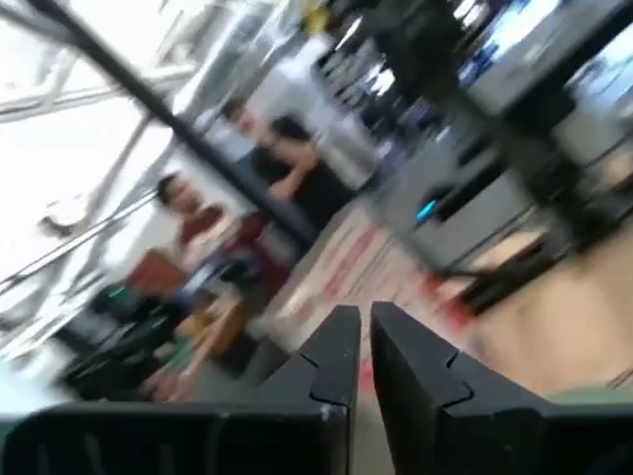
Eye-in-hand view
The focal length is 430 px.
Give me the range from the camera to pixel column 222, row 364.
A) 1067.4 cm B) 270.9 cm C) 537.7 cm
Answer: B
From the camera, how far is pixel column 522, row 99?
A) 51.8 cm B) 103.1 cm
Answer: B
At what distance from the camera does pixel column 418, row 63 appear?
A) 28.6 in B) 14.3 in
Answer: B
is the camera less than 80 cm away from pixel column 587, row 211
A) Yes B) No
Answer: A
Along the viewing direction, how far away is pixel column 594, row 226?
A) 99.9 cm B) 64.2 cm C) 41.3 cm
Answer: B
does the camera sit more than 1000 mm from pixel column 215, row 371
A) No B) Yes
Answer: B
